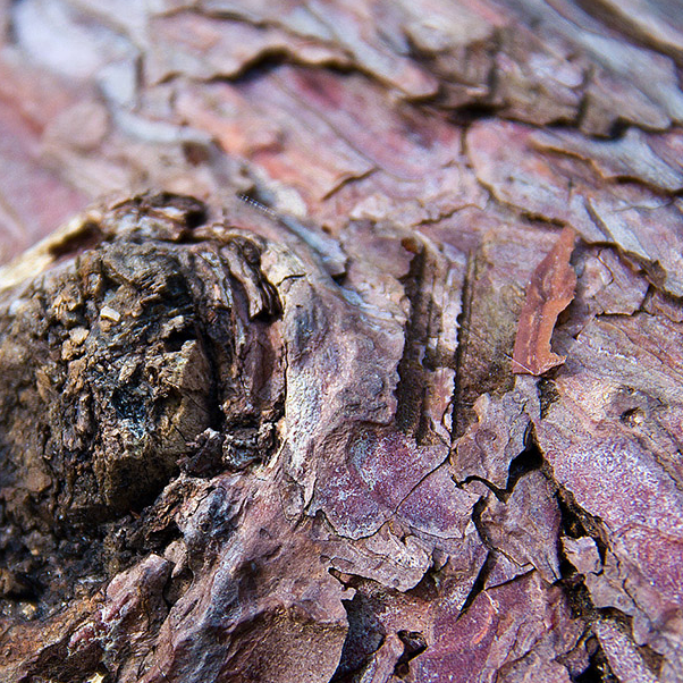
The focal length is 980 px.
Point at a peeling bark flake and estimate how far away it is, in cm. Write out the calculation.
Pixel: (545, 308)
Edge pixels: (526, 373), (568, 227)
Apparent size = sqrt((568 - 526)^2 + (373 - 227)^2) = 152 px
Actual size: about 2.1 cm
Depth = focal length * actual size / apparent size = 980 * 2.1 / 152 = 13.5 cm
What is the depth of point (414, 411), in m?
0.129
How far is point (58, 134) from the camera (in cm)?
17.2
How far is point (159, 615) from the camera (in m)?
0.127
